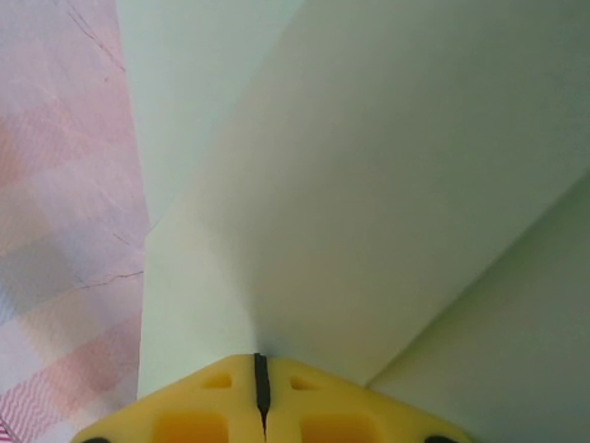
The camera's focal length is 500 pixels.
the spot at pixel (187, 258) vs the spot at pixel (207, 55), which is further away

The spot at pixel (187, 258)

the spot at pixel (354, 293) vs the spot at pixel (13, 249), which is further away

The spot at pixel (13, 249)

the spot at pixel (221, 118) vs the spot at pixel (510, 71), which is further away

The spot at pixel (221, 118)

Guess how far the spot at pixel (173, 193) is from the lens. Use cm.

9.0 centimetres

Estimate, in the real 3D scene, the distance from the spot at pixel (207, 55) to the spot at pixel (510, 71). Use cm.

4.1 centimetres

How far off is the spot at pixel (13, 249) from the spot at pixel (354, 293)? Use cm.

18.4 centimetres

